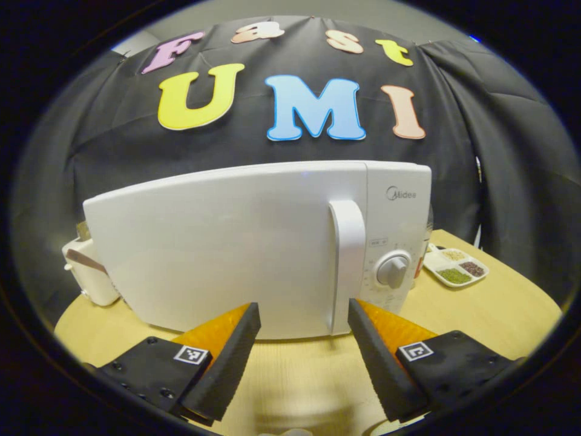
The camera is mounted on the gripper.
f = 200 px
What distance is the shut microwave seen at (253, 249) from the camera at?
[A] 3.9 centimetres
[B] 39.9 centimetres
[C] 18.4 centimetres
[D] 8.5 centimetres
[C] 18.4 centimetres
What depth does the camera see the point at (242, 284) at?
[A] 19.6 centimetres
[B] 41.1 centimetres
[A] 19.6 centimetres
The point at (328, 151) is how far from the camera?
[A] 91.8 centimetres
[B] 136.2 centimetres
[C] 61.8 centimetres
[C] 61.8 centimetres
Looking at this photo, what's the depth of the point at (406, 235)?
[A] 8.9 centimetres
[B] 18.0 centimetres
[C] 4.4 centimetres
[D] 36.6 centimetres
[B] 18.0 centimetres
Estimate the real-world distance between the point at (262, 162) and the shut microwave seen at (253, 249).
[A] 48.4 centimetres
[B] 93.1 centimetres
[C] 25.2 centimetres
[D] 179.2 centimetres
[A] 48.4 centimetres
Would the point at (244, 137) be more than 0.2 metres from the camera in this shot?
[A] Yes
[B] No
[A] Yes
